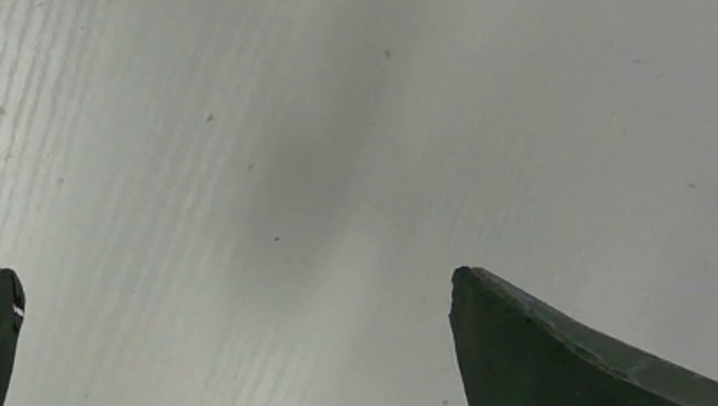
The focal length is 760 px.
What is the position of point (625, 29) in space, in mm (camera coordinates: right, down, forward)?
(83, -55, 257)

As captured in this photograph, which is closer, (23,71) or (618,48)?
(23,71)

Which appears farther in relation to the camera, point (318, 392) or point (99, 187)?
point (318, 392)

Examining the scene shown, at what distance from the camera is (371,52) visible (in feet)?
0.81

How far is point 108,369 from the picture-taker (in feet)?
0.85

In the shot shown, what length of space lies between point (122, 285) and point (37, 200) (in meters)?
0.04

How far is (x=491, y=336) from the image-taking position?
13.1 centimetres

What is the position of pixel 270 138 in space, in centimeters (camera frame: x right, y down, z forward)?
(-3.0, -2.1, 24.9)

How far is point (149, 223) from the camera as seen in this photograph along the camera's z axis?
24.9cm

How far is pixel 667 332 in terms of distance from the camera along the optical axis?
281 millimetres

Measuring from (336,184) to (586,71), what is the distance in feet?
0.29

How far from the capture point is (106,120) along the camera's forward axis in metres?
0.24

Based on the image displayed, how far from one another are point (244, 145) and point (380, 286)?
0.219 feet

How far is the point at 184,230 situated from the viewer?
252mm

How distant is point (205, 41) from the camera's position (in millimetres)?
240

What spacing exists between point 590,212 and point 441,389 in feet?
0.26

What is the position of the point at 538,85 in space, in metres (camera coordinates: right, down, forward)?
(0.056, -0.038, 0.257)

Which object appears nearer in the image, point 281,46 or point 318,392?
point 281,46

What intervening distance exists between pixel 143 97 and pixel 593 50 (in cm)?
14.5

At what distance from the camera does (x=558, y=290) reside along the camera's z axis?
0.895 ft
